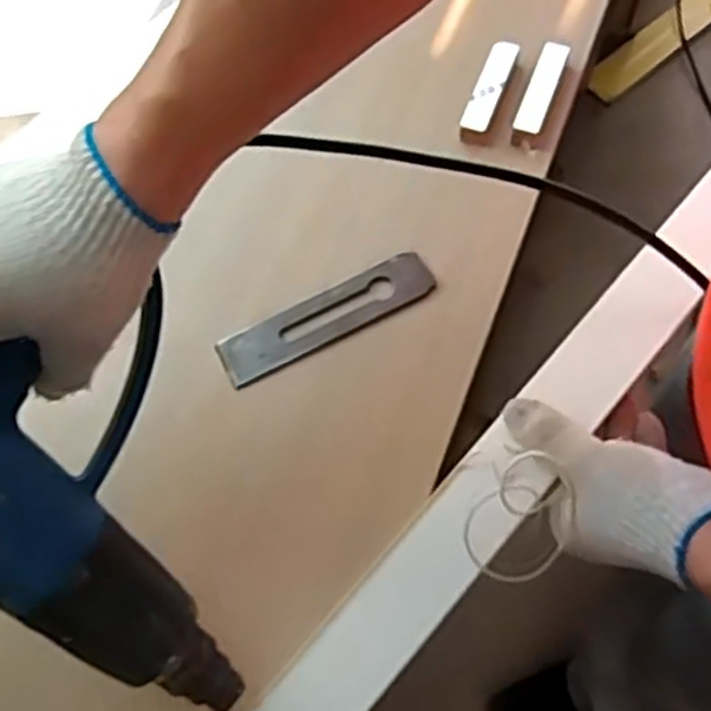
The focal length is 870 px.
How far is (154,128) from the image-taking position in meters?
0.376

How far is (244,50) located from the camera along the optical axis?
369 millimetres

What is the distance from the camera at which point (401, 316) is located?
611 millimetres

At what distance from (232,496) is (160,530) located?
0.049 m

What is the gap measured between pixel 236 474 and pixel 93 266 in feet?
0.720

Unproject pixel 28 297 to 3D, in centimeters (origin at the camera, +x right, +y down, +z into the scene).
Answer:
(-14.7, -2.6, 38.3)

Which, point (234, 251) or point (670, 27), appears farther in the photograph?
point (670, 27)

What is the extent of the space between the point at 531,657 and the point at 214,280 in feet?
2.689

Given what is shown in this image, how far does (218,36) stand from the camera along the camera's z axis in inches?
14.29

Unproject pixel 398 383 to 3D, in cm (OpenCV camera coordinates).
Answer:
(2.8, 1.8, 59.7)

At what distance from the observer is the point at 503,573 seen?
525 millimetres

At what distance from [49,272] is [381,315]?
278 mm

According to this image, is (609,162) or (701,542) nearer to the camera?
(701,542)

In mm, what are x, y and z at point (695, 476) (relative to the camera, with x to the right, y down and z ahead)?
(185, 65, 488)

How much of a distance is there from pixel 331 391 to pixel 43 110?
34.6 centimetres

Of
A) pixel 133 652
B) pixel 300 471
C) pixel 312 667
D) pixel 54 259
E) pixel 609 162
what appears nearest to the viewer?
pixel 54 259

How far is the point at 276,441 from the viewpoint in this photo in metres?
0.581

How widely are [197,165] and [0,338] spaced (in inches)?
4.88

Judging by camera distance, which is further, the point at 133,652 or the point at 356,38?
the point at 133,652

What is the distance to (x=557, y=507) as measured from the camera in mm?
533

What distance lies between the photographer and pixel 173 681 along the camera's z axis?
46.0 centimetres

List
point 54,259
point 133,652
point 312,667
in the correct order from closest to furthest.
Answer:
point 54,259
point 133,652
point 312,667

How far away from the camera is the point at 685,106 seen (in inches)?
65.02
